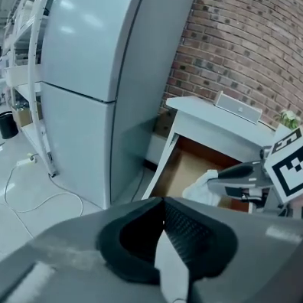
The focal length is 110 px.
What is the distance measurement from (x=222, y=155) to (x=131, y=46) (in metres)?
0.480

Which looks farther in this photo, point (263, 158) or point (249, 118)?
point (249, 118)

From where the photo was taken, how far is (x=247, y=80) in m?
0.500

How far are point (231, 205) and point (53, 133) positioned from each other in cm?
84.8

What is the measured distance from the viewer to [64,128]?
43.1cm

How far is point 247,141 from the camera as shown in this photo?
23.5 cm

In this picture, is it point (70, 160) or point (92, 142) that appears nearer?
point (92, 142)

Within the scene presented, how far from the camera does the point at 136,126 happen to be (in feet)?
1.817

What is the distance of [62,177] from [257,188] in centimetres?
101.3

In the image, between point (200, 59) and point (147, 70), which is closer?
point (147, 70)

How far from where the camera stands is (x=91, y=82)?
274mm

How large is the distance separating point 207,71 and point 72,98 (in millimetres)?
756

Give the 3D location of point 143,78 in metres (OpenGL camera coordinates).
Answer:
(-0.035, 0.284, -0.402)

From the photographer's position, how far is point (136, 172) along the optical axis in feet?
3.025

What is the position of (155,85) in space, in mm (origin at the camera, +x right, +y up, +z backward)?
(14, 336, -529)

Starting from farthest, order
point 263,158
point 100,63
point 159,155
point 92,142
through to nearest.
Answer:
point 159,155
point 92,142
point 100,63
point 263,158

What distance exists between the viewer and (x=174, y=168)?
1.376ft

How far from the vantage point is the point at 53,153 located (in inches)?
24.62

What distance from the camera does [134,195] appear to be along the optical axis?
2.736 feet

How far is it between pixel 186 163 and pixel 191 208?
36.8cm

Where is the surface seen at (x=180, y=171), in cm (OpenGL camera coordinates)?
(10.8, -7.6, -41.7)

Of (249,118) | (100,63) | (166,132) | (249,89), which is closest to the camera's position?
(100,63)

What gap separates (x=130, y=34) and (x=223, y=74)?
0.635 metres
